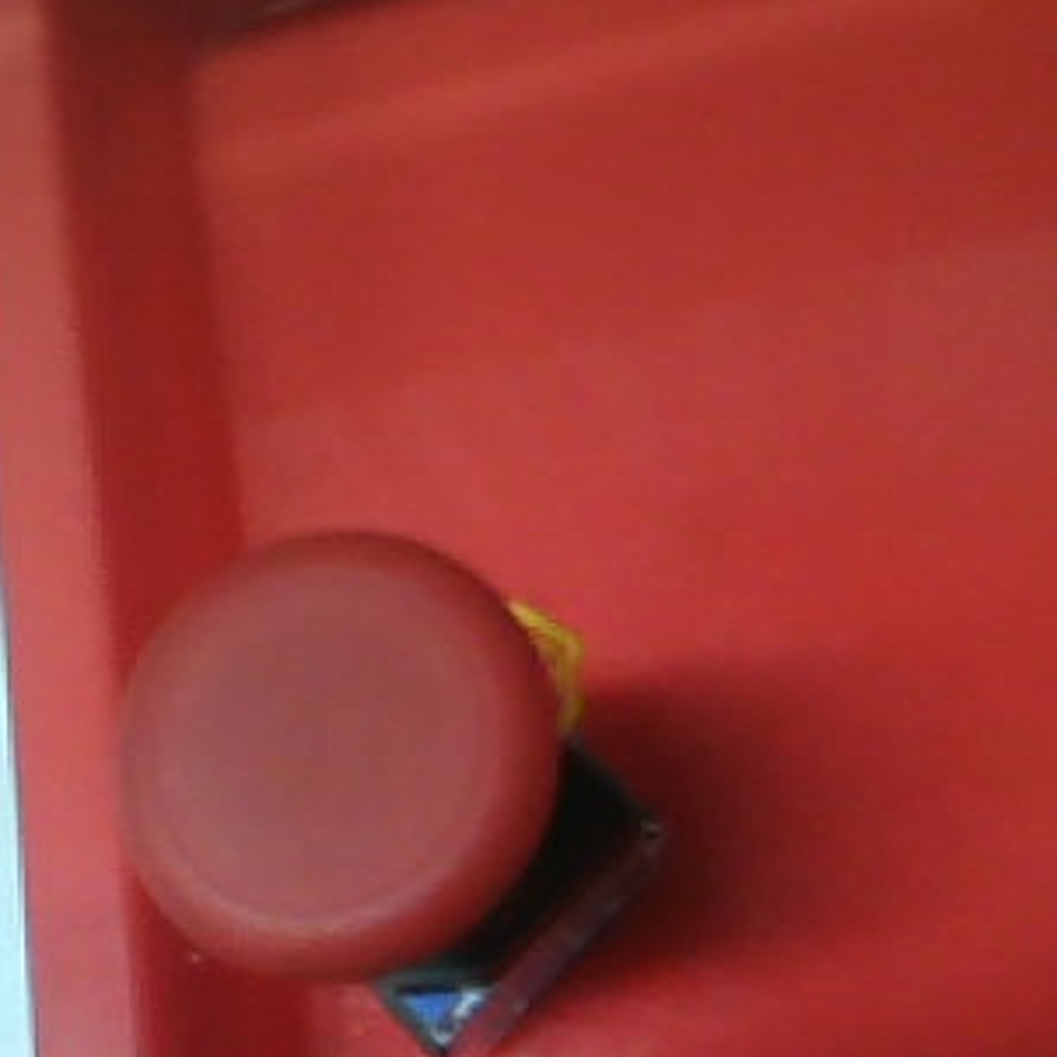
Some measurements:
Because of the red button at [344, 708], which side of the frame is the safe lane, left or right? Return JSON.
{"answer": "right"}
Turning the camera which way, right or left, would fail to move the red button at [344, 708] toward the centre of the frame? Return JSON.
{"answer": "right"}
